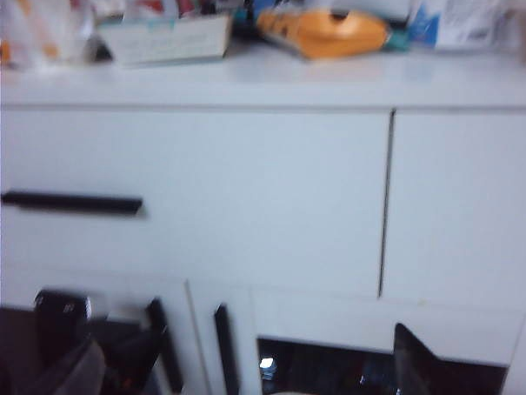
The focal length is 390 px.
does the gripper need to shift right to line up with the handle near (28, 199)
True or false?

false

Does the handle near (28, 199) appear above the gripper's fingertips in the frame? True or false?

True.

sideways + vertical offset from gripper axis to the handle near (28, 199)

The sideways and vertical offset from the gripper's axis to the handle near (28, 199) is 23.8 cm left and 12.7 cm down.

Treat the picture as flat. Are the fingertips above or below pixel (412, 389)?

The fingertips appear above pixel (412, 389) in the picture.

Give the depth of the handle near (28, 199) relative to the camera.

Along the camera's viewing axis, the handle near (28, 199) is 37.6 cm out.

